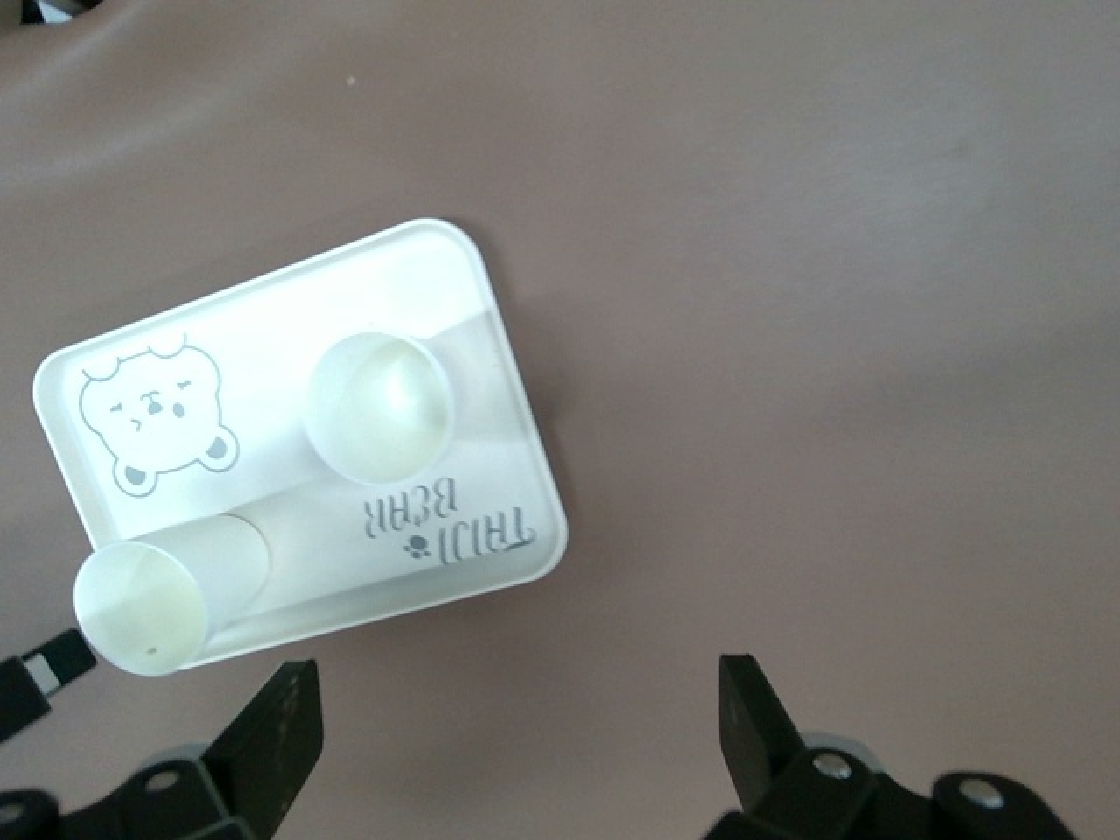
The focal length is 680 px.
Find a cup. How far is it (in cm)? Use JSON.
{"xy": [158, 594], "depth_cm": 35.3}
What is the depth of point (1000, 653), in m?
0.388
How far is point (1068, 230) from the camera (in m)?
0.351
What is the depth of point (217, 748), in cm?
11.5
